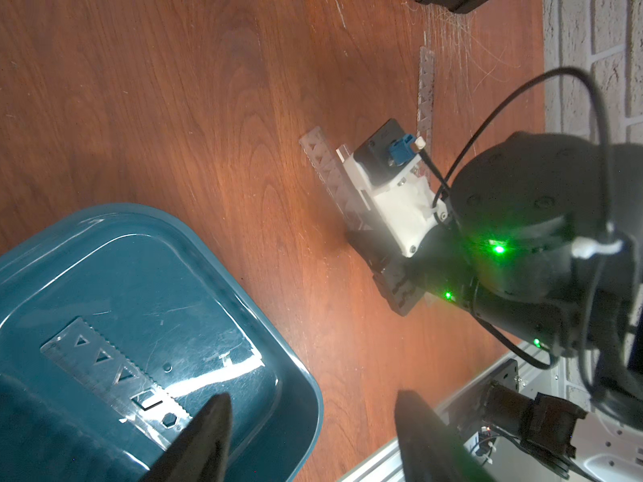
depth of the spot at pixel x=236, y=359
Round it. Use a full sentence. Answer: Relative to the camera, the spot at pixel x=236, y=359 sits at a depth of 0.26 metres.
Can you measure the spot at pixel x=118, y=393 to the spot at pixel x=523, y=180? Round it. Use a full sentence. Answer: As the crow flies, the spot at pixel x=118, y=393 to the spot at pixel x=523, y=180 is 0.31 metres.
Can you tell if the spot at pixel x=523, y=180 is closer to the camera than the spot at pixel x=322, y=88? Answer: yes
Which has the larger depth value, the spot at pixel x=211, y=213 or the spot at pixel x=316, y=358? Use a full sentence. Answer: Comparing the spot at pixel x=316, y=358 and the spot at pixel x=211, y=213, the more distant object is the spot at pixel x=316, y=358.
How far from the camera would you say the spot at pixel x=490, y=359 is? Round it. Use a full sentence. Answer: From the viewpoint of this photo, the spot at pixel x=490, y=359 is 0.49 metres away.
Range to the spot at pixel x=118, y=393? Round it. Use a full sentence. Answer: Seen from the camera, the spot at pixel x=118, y=393 lies at a depth of 0.21 metres.
